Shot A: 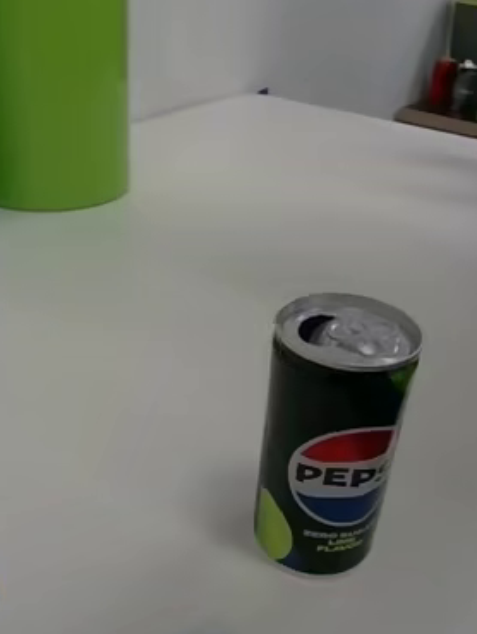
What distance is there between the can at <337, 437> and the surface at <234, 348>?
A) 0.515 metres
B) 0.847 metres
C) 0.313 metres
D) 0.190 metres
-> D) 0.190 metres
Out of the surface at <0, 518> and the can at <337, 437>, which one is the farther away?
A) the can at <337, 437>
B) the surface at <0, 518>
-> B) the surface at <0, 518>
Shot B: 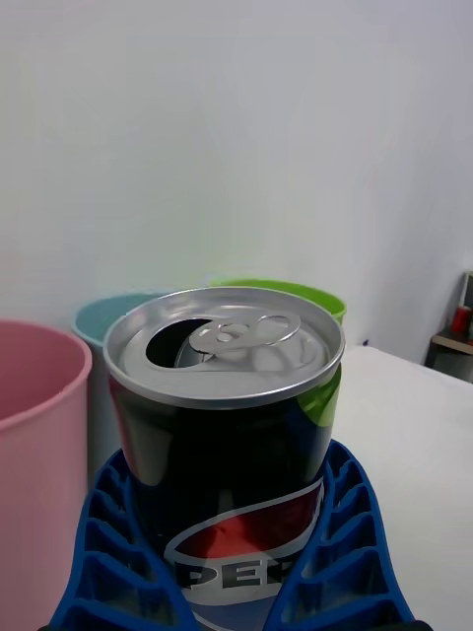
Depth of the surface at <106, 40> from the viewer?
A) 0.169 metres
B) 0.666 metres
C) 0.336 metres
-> C) 0.336 metres
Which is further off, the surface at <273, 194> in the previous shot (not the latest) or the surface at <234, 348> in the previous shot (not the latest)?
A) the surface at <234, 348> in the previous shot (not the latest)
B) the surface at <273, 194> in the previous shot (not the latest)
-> B) the surface at <273, 194> in the previous shot (not the latest)
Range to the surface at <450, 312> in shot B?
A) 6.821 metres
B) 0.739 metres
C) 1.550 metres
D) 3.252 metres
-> C) 1.550 metres
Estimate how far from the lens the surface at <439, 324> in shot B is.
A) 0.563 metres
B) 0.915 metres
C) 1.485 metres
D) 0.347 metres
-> C) 1.485 metres
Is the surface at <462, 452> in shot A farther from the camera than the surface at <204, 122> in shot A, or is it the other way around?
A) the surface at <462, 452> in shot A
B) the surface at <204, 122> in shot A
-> B) the surface at <204, 122> in shot A
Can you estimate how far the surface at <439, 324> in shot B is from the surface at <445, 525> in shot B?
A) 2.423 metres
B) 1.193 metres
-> B) 1.193 metres
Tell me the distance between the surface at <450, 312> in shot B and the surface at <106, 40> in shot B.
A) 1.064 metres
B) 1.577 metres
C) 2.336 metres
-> B) 1.577 metres
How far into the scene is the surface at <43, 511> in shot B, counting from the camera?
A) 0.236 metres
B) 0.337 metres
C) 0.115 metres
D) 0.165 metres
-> A) 0.236 metres
